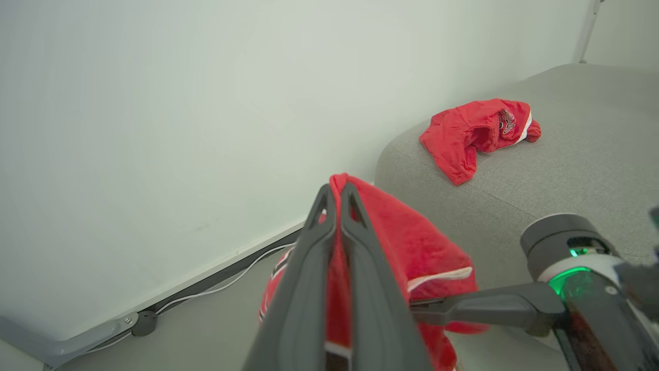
Seen from the camera, which is farther off, pixel (85, 150) or pixel (577, 14)? Use a full sentence. Answer: Between pixel (85, 150) and pixel (577, 14), the more distant from the lens is pixel (577, 14).
Straight-line distance, pixel (496, 85) to pixel (577, 14)? Tell me briefly. Answer: The distance from pixel (496, 85) to pixel (577, 14) is 24.0 inches.
Need depth of pixel (557, 60) from the camera. Tell me briefly. Answer: Pixel (557, 60) appears at a camera distance of 46.6 inches.
Work out how far pixel (85, 150) is from pixel (557, 60). Use a full sentence. Answer: Measured in 3D, the distance from pixel (85, 150) to pixel (557, 60) is 71.3 inches.
farther from camera: pixel (496, 85) or pixel (120, 43)? Use a full sentence. Answer: Of pixel (496, 85) and pixel (120, 43), the camera is farther from pixel (496, 85).
Camera-to-pixel (105, 322) range? Tell me briefly. Answer: The photo places pixel (105, 322) at a depth of 20.9 inches.
What is the distance between the camera and pixel (471, 222)? Tell me briefly. Answer: In camera coordinates, pixel (471, 222) has a depth of 17.0 inches.
